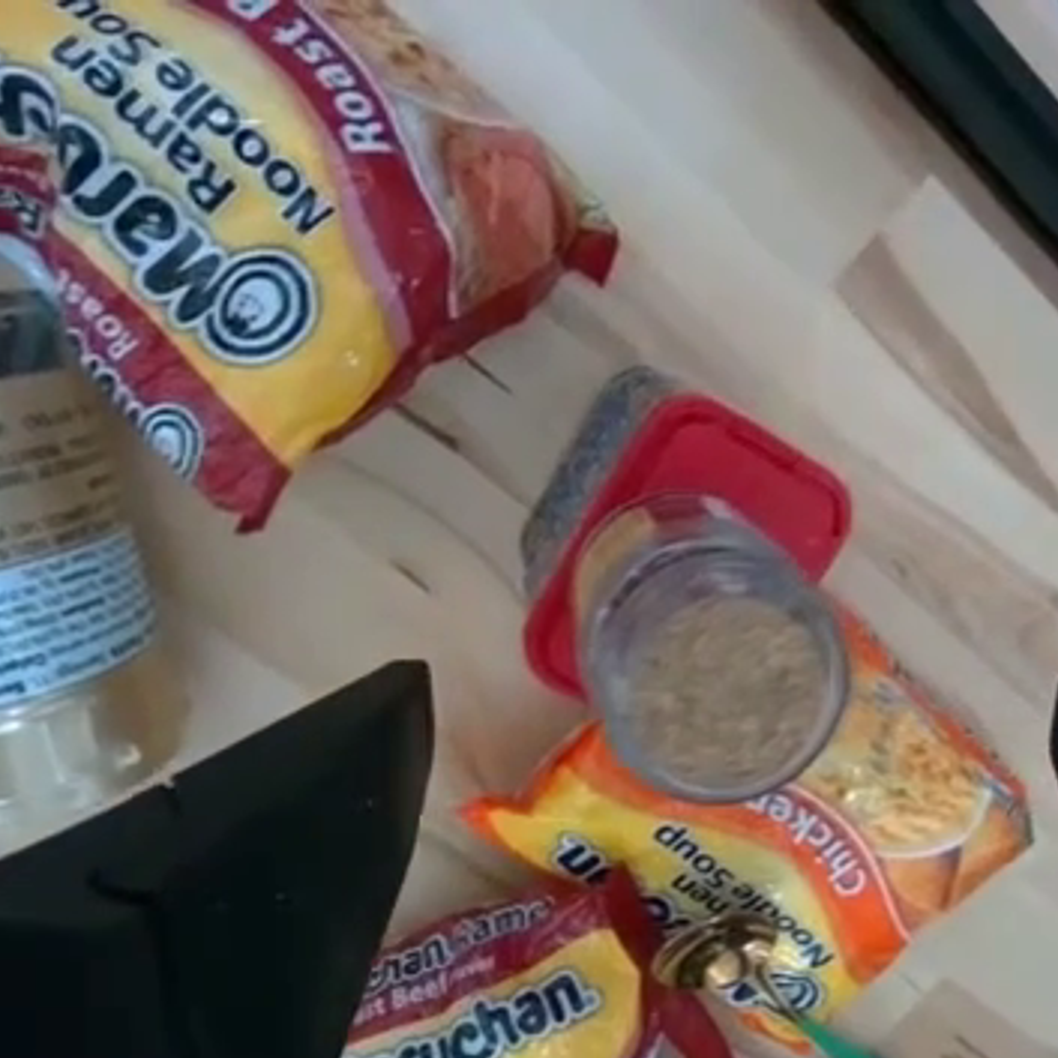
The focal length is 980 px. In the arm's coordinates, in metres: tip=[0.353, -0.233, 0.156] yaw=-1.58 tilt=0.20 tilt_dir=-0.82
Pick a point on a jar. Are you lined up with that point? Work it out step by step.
Jar: pixel (705, 636)
Where the gripper would land: (701, 624)
Error right in the picture ≈ 0.001 m
Error up in the picture ≈ -0.002 m
Picture right, in the arm's axes = (cos(yaw), sin(yaw)) = (cos(-1.58), sin(-1.58)) = (-0.009, -1.000)
Picture up, in the arm's axes = (-sin(yaw), cos(yaw)) = (1.000, -0.009)
Move = error right × picture right + error up × picture up = 0.001 × (-0.009, -1.000) + (-0.002) × (1.000, -0.009) = (-0.002, -0.001) m
New position = tip + move = (0.353, -0.233) + (-0.002, -0.001) = (0.351, -0.234) m
Length of the move = √((-0.002)² + (-0.001)²) = 0.002 m
Lined up (within 0.02 m)? 0.002 < 0.02, so yes
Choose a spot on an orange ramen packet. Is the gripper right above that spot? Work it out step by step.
Orange ramen packet: pixel (885, 792)
Where the gripper would land: (701, 624)
Error right in the picture ≈ 0.075 m
Error up in the picture ≈ -0.086 m
Picture right, in the arm's axes = (cos(yaw), sin(yaw)) = (cos(-1.58), sin(-1.58)) = (-0.009, -1.000)
Picture up, in the arm's axes = (-sin(yaw), cos(yaw)) = (1.000, -0.009)
Move = error right × picture right + error up × picture up = 0.075 × (-0.009, -1.000) + (-0.086) × (1.000, -0.009) = (-0.087, -0.074) m
New position = tip + move = (0.353, -0.233) + (-0.087, -0.074) = (0.266, -0.307) m
Length of the move = √((-0.087)² + (-0.074)²) = 0.114 m
Lined up (within 0.02 m)? 0.114 ≥ 0.02, so no
